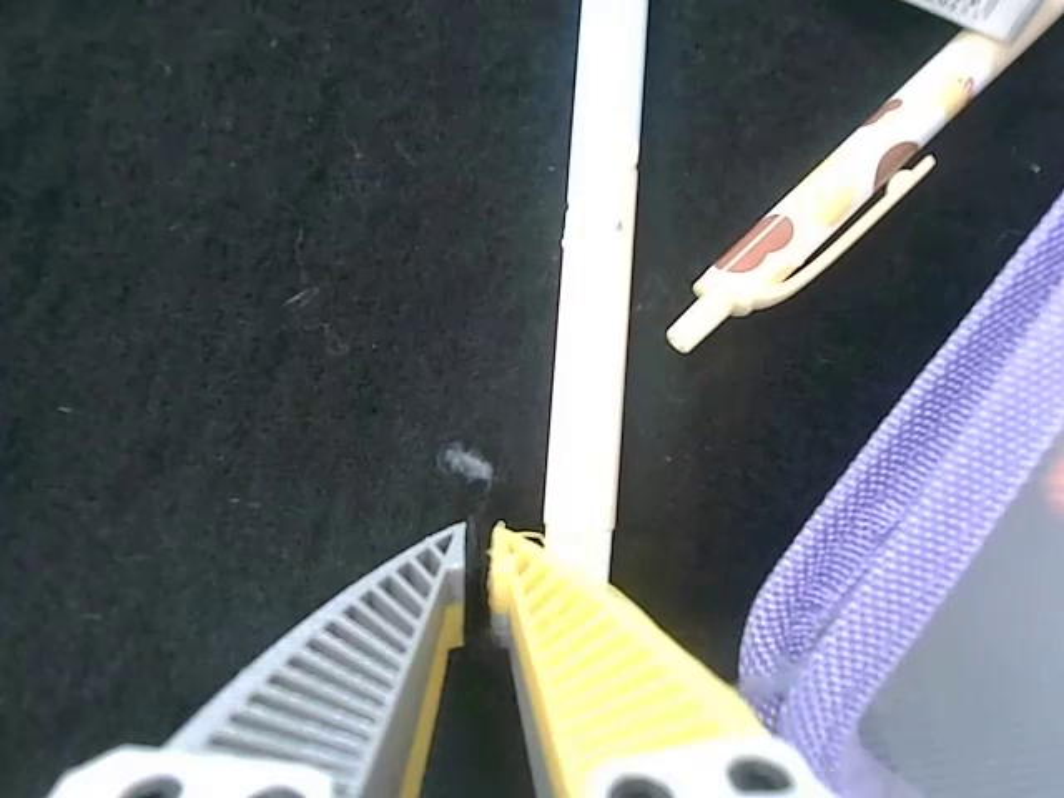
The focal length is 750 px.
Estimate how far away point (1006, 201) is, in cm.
14.1
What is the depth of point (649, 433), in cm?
13.3
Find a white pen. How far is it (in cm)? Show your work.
Position in the image: (587, 283)
Opposite edges: (561, 284), (629, 289)
Size in pixels = sqrt((629 - 561)^2 + (289 - 284)^2) = 68 px
Actual size: about 1.2 cm
Distance = focal length * actual size / size in pixels = 750 * 1.2 / 68 = 13.2 cm
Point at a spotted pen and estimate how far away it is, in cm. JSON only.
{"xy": [848, 183], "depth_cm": 13.3}
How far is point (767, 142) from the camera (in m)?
0.140
